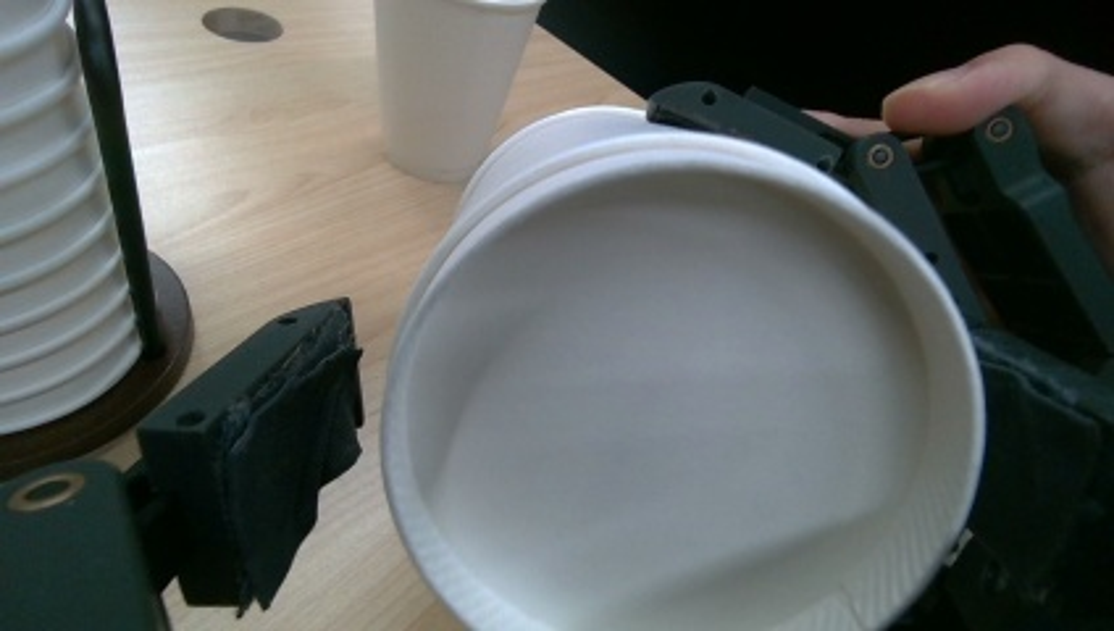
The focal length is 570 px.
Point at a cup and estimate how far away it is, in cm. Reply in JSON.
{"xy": [681, 443], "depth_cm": 7.6}
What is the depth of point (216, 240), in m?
0.259
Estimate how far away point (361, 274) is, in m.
0.271
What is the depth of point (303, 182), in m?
0.301
